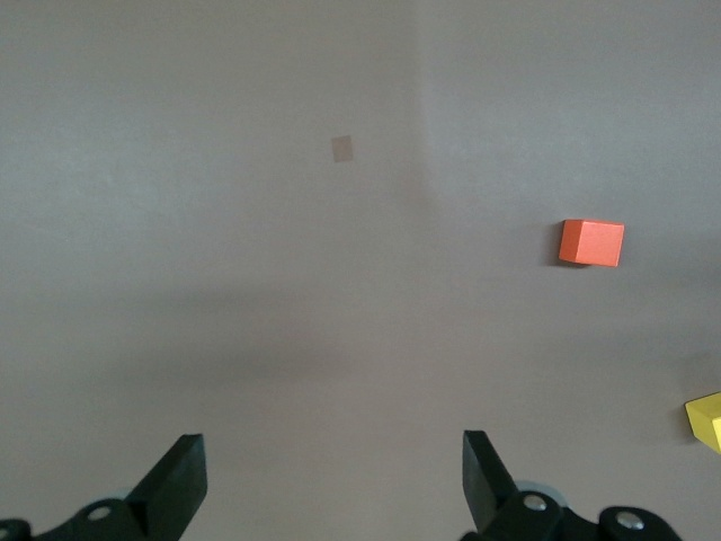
[request] Up or down relative to the camera picture to get the arm pointing at the orange cube?
[reply] up
[request] Would the gripper have to move left or right to meet the orange cube?
[reply] right
